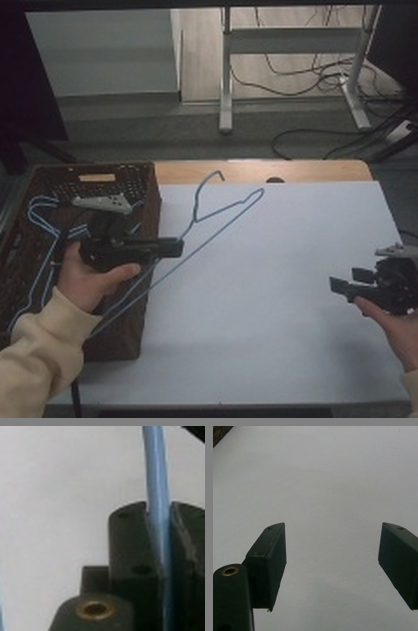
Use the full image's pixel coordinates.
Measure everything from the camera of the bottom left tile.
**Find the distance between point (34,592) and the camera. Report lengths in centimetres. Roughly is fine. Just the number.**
35

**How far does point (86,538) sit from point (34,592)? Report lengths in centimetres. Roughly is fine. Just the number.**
8

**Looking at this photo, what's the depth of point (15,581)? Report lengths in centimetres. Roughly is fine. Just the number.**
35

